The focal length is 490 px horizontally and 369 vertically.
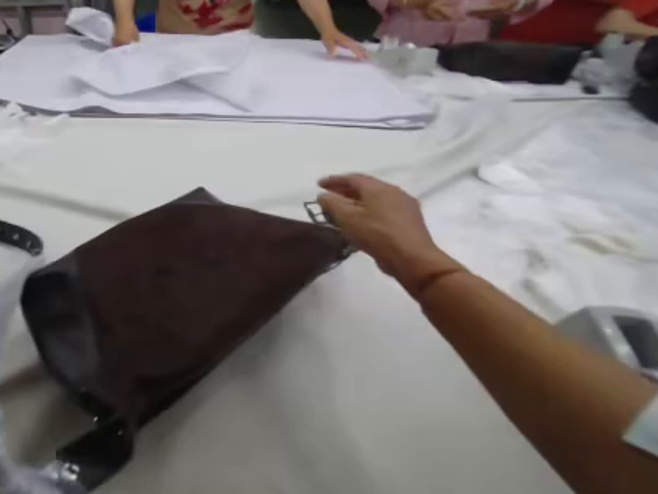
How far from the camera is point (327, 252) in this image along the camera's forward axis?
56.4cm

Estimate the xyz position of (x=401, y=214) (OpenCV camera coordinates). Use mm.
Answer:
(51, -36, 420)

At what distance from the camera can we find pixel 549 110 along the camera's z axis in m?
1.35

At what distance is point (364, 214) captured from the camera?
0.42 m

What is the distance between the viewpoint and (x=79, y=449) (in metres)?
0.33

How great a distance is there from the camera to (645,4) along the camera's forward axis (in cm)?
199.6

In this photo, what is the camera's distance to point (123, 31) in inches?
47.55

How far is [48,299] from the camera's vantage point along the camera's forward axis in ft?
1.33

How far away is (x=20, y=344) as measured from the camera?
477mm

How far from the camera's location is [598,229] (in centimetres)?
87.1
